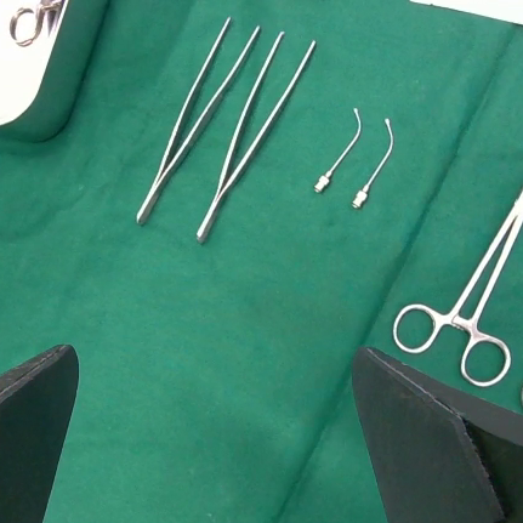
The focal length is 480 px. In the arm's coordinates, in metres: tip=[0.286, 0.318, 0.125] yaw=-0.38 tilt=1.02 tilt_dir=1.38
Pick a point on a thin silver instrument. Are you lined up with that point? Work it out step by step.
Thin silver instrument: pixel (512, 225)
Where the gripper would land if lowered straight down: (272, 349)
Gap right in the image ~ 0.122 m
Gap up in the image ~ 0.063 m
Image right, in the arm's axes = (cos(yaw), sin(yaw)) = (cos(-0.38), sin(-0.38)) = (0.929, -0.371)
Image up, in the arm's axes = (-sin(yaw), cos(yaw)) = (0.371, 0.929)
Move = gap right * image right + gap up * image up = 0.122 * (0.929, -0.371) + 0.063 * (0.371, 0.929) = (0.137, 0.013) m
New position = tip + move = (0.286, 0.318) + (0.137, 0.013) = (0.423, 0.331) m
Distance to move = sqrt(0.137**2 + 0.013**2) = 0.138 m
Lined up (within 0.02 m)? 0.138 >= 0.02, so no
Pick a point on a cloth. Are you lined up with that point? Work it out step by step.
Cloth: pixel (215, 464)
Where the gripper would land if lowered straight down: (272, 349)
Gap right in the image ~ -0.032 m
Gap up in the image ~ -0.065 m
Image right, in the arm's axes = (cos(yaw), sin(yaw)) = (cos(-0.38), sin(-0.38)) = (0.929, -0.371)
Image up, in the arm's axes = (-sin(yaw), cos(yaw)) = (0.371, 0.929)
Move = gap right * image right + gap up * image up = -0.032 * (0.929, -0.371) + (-0.065) * (0.371, 0.929) = (-0.054, -0.049) m
New position = tip + move = (0.286, 0.318) + (-0.054, -0.049) = (0.232, 0.269) m
Distance to move = sqrt((-0.054)**2 + (-0.049)**2) = 0.073 m
Lined up (within 0.02 m)? 0.073 >= 0.02, so no
